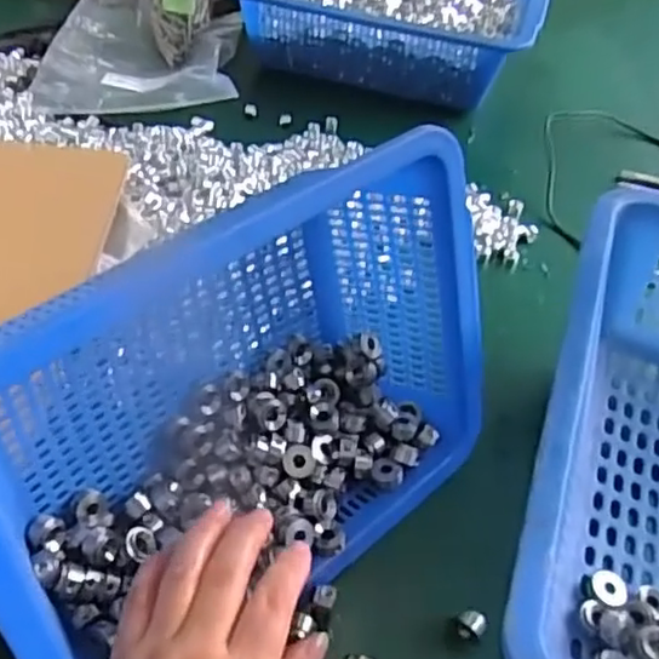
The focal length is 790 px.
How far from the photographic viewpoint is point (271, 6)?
78.1 cm

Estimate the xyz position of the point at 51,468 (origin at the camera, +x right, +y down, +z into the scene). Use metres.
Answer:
(-0.152, 0.076, 0.420)

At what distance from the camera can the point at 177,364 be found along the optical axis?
1.519 feet

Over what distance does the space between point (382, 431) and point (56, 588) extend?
218mm

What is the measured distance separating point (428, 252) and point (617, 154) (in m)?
0.416

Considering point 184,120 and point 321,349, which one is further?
point 184,120

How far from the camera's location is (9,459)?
0.396 m

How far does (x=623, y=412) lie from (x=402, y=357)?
16.3 centimetres

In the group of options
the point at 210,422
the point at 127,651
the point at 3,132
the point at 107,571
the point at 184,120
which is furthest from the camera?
the point at 184,120

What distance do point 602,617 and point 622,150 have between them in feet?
1.654

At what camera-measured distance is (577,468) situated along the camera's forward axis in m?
0.528

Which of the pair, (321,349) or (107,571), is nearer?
(107,571)

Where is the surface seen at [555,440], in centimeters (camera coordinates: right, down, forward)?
(11.4, 5.6, 41.3)

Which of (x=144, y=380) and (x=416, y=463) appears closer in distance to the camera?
(x=144, y=380)

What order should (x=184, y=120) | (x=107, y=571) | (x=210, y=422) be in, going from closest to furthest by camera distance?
1. (x=107, y=571)
2. (x=210, y=422)
3. (x=184, y=120)

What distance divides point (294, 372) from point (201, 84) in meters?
0.364

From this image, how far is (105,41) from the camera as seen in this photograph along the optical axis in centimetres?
80.3

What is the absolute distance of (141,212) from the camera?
610mm

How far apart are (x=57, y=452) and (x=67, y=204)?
0.237 m

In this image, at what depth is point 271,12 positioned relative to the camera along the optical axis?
78.4cm

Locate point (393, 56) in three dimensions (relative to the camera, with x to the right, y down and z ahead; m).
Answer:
(0.062, -0.269, 0.781)

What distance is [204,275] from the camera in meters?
0.459

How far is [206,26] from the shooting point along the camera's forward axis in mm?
842
